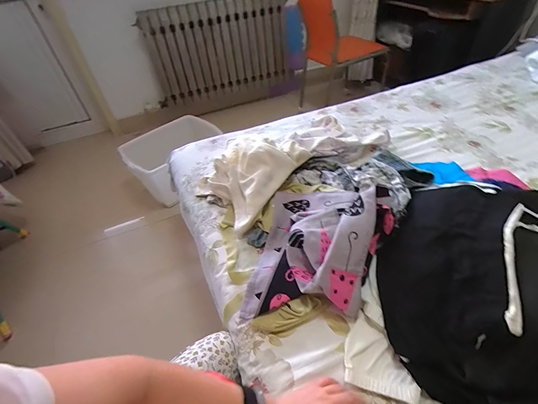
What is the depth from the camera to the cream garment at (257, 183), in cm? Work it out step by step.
Edge pixels: (306, 148), (235, 231)
Actual size parallel to the image plane ≈ 30.6 cm
Apparent size = √((306 − 235)² + (231 − 148)²) = 109 px
Focal length ≈ 290 px
Depth = focal length × actual size ÷ apparent size = 290 × 30.6 ÷ 109 = 81.4 cm
